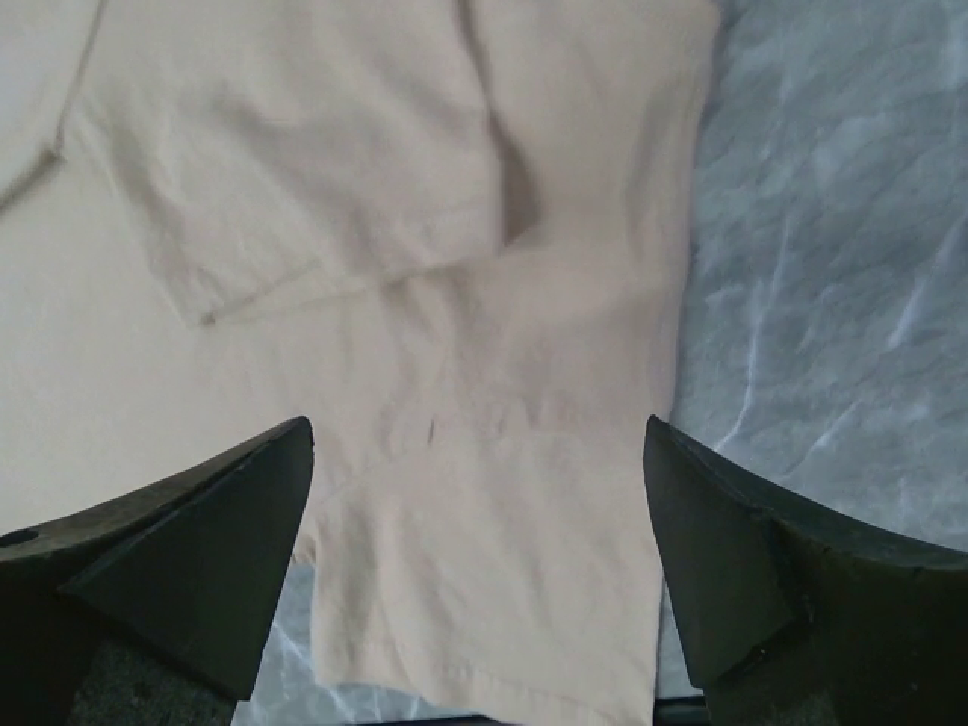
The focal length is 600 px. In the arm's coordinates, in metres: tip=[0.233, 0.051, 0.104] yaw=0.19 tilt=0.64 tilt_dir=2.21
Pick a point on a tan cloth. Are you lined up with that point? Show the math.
Tan cloth: pixel (321, 177)
Where the gripper would land if lowered straight down: (559, 336)
Gap right in the image ≈ -0.099 m
Gap up in the image ≈ 0.061 m
Image right, in the arm's axes = (cos(yaw), sin(yaw)) = (cos(0.19), sin(0.19)) = (0.982, 0.189)
Image up, in the arm's axes = (-sin(yaw), cos(yaw)) = (-0.189, 0.982)
Move = gap right · image right + gap up · image up = -0.099 · (0.982, 0.189) + 0.061 · (-0.189, 0.982) = (-0.109, 0.041) m
Target = tip + move = (0.233, 0.051) + (-0.109, 0.041) = (0.124, 0.092) m
Length of the move = √((-0.109)² + 0.041²) = 0.116 m
Lined up (within 0.02 m)? 0.116 ≥ 0.02, so no
